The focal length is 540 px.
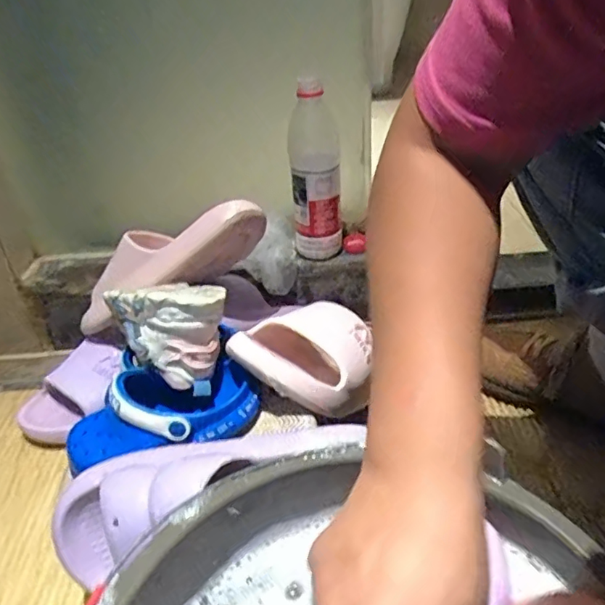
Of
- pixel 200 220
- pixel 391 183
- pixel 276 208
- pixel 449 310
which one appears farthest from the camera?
pixel 276 208

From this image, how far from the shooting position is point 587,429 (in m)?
0.52

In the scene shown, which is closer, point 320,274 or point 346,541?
point 346,541

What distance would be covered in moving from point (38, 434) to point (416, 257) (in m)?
0.50

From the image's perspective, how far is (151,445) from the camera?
425mm

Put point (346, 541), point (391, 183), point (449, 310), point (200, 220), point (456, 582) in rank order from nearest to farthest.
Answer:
point (456, 582), point (346, 541), point (449, 310), point (391, 183), point (200, 220)

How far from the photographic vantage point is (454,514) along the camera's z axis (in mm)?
248

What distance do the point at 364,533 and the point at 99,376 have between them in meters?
0.43

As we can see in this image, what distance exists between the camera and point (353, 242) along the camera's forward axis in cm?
73.3

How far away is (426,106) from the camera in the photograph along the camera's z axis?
316 mm

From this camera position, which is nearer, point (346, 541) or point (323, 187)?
point (346, 541)

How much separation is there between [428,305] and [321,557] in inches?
5.57

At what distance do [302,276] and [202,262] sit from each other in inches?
7.32

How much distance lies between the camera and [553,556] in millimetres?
306

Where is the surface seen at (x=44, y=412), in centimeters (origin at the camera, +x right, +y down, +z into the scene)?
(-29.6, 12.6, 62.0)

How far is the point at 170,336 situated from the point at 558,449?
1.269 feet

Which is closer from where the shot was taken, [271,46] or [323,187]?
[271,46]

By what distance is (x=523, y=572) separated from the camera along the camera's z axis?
12.07 inches

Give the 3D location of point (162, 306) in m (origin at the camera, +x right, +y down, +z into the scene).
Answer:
(-0.111, 0.003, 0.430)

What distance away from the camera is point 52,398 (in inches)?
24.84

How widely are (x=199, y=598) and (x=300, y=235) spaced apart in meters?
0.47

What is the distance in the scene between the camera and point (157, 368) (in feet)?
1.48

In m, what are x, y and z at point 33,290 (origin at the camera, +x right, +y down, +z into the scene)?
(-0.355, -0.016, 0.716)
